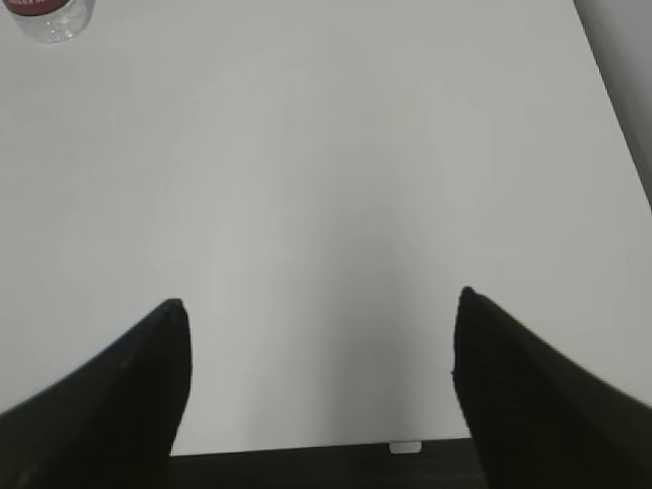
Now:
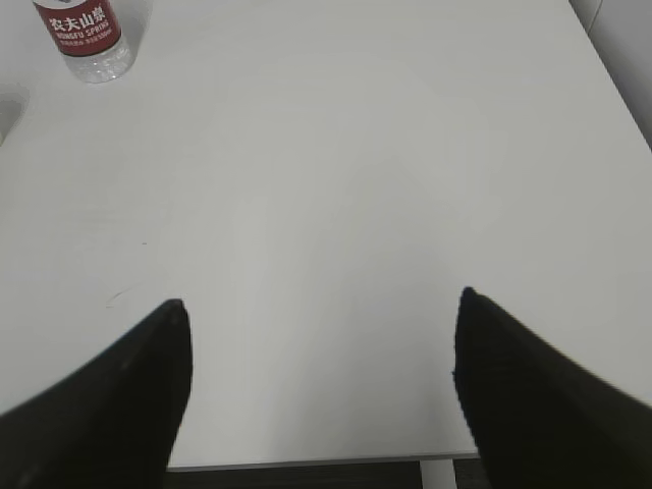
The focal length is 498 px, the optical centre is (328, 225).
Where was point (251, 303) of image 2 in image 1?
[228, 293]
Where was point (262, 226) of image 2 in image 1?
[236, 211]
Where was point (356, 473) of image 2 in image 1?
[331, 456]
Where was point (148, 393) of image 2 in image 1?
on the gripper
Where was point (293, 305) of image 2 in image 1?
[270, 294]
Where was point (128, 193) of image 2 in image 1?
[95, 173]
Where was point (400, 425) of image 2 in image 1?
[373, 412]
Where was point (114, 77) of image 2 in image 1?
[70, 36]
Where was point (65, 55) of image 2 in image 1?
[15, 14]
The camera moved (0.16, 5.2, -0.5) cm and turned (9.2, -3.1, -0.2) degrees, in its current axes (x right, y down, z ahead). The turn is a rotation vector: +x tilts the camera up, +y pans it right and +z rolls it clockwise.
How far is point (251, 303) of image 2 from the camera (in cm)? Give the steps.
Match in image 1: (228, 293)
Lens distortion: small
Without the rotation = (228, 293) rotated by (-9.2, 3.1, 0.2) degrees = (252, 376)
Disparity in y = 376 - 303 = 73 px
Pixels from centre = 376 - 225 = 151 px
Depth = (focal length · move down - pixels from centre · move ahead) / disparity = (498 · 5.2 - 151 · (-0.5)) / 73 = (2589.6 - (-75.5)) / 73 = 2665.1 / 73 = 36.5 cm
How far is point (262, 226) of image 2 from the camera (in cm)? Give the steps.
Match in image 1: (236, 211)
Lens distortion: small
Without the rotation = (236, 211) rotated by (-9.2, 3.1, 0.2) degrees = (263, 291)
Disparity in y = 291 - 226 = 65 px
Pixels from centre = 291 - 225 = 66 px
Depth = (focal length · move down - pixels from centre · move ahead) / disparity = (498 · 5.2 - 66 · (-0.5)) / 65 = (2589.6 - (-33)) / 65 = 2622.6 / 65 = 40.3 cm
